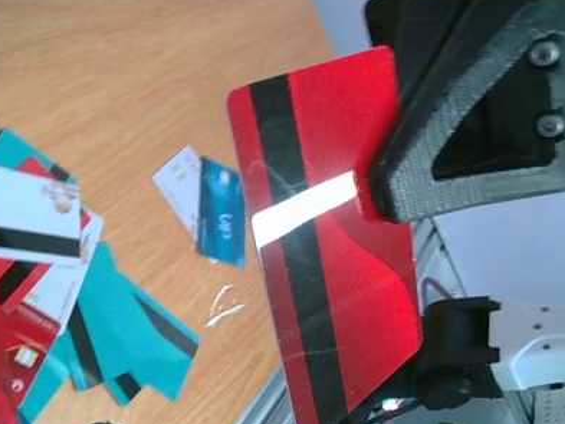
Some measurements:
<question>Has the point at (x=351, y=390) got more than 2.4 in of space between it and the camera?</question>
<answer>Yes</answer>
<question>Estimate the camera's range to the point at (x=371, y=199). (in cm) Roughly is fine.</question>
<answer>14 cm</answer>
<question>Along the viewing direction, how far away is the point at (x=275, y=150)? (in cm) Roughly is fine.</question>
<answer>11 cm</answer>
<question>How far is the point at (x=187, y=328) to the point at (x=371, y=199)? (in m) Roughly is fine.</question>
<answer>0.30 m</answer>
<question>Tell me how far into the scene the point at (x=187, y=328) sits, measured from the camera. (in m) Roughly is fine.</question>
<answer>0.41 m</answer>
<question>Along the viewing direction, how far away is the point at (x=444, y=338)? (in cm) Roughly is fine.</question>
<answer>48 cm</answer>
